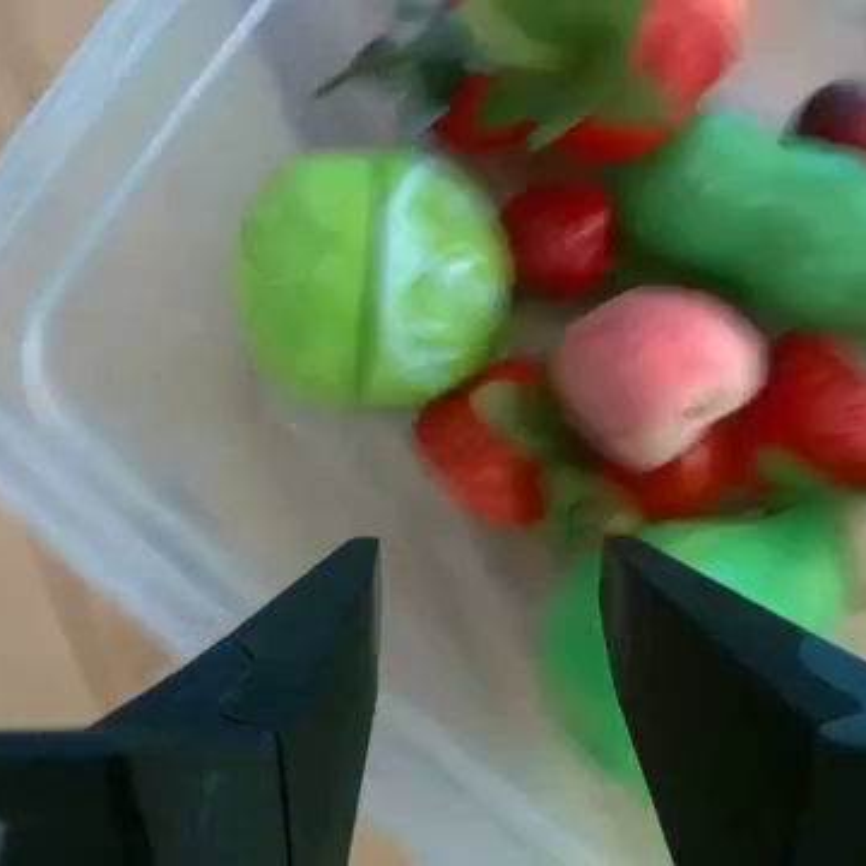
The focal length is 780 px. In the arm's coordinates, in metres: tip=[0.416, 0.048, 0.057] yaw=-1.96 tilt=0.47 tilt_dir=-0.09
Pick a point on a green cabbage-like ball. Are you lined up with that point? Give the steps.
Green cabbage-like ball: at (376, 268)
Going straight down, the gripper lands at: (509, 545)
Offset right in the image ≈ -0.020 m
Offset up in the image ≈ 0.048 m
Image right, in the arm's axes = (cos(yaw), sin(yaw)) = (cos(-1.96), sin(-1.96)) = (-0.379, -0.925)
Image up, in the arm's axes = (-sin(yaw), cos(yaw)) = (0.925, -0.379)
Move = offset right × image right + offset up × image up = -0.020 × (-0.379, -0.925) + 0.048 × (0.925, -0.379) = (0.052, 0.000) m
Goal = tip + move = (0.416, 0.048) + (0.052, 0.000) = (0.468, 0.048) m
Distance to move = √(0.052² + 0.000²) = 0.052 m
Lined up (within 0.02 m)? 0.052 ≥ 0.02, so no
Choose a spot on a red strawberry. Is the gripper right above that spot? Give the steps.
Red strawberry: at (559, 215)
Going straight down, the gripper lands at: (509, 545)
Offset right in the image ≈ 0.011 m
Offset up in the image ≈ 0.062 m
Image right, in the arm's axes = (cos(yaw), sin(yaw)) = (cos(-1.96), sin(-1.96)) = (-0.379, -0.925)
Image up, in the arm's axes = (-sin(yaw), cos(yaw)) = (0.925, -0.379)
Move = offset right × image right + offset up × image up = 0.011 × (-0.379, -0.925) + 0.062 × (0.925, -0.379) = (0.053, -0.034) m
Goal = tip + move = (0.416, 0.048) + (0.053, -0.034) = (0.469, 0.014) m
Distance to move = √(0.053² + (-0.034)²) = 0.063 m
Lined up (within 0.02 m)? 0.063 ≥ 0.02, so no
